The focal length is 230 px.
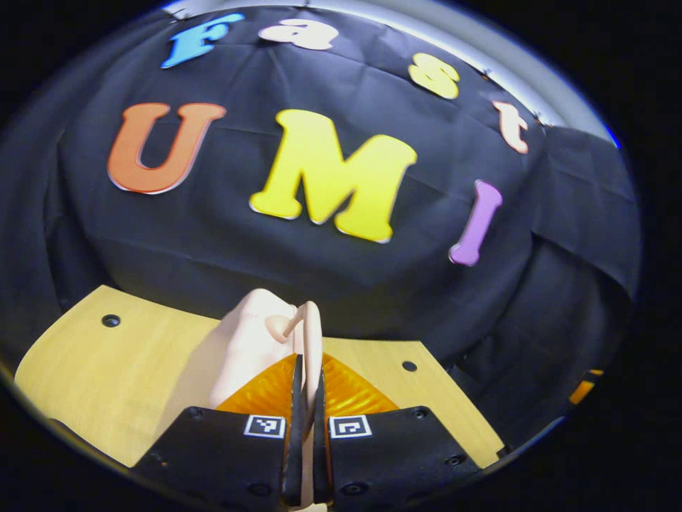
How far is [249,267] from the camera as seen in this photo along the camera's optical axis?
1.545 ft

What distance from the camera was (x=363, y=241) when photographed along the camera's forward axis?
20.44 inches

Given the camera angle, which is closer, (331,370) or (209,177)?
(331,370)

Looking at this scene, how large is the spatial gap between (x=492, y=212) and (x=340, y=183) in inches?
20.68

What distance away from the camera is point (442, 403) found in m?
0.422

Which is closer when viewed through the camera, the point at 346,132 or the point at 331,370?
the point at 331,370

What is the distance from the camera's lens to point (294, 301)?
52.7 centimetres

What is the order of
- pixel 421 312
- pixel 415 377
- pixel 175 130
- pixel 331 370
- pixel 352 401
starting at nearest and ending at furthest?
pixel 352 401, pixel 331 370, pixel 175 130, pixel 415 377, pixel 421 312

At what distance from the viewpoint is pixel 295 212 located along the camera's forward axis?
455 millimetres

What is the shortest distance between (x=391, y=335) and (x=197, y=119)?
2.775 ft

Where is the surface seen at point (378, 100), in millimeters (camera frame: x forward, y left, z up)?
(414, -104, 420)

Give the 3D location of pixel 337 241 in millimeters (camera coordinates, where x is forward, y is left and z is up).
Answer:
(501, 7, 37)

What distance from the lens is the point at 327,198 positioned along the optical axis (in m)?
0.464

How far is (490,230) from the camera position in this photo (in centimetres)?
62.8

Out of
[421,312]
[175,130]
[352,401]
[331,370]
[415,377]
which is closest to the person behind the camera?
[352,401]

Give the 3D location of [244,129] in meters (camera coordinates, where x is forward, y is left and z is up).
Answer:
(0.369, 0.192, 0.304)

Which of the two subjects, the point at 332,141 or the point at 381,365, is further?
the point at 381,365

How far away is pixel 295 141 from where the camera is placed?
407mm

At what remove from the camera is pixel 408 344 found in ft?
2.190

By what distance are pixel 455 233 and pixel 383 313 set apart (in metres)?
0.332

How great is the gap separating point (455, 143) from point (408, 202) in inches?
10.61

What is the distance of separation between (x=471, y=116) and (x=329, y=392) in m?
0.824

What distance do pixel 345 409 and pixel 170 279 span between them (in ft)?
1.796
